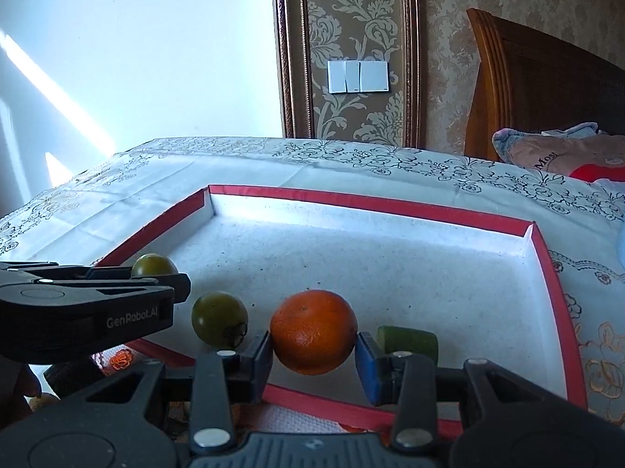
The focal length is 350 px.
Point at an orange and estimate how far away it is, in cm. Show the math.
Position in the image: (314, 326)
Edge pixels: (270, 332), (356, 332)
Size in pixels = 356 − 270 = 86 px
Real size ≈ 3.6 cm
Distance = focal length × real size ÷ size in pixels = 350 × 3.6 ÷ 86 = 14.7 cm
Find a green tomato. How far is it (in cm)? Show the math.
Position in the image: (219, 313)
Edge pixels: (191, 320), (248, 320)
Size in pixels = 248 − 191 = 57 px
Real size ≈ 3.4 cm
Distance = focal length × real size ÷ size in pixels = 350 × 3.4 ÷ 57 = 20.9 cm
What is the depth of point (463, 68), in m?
0.959
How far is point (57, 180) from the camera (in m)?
0.800
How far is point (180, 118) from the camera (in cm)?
84.0
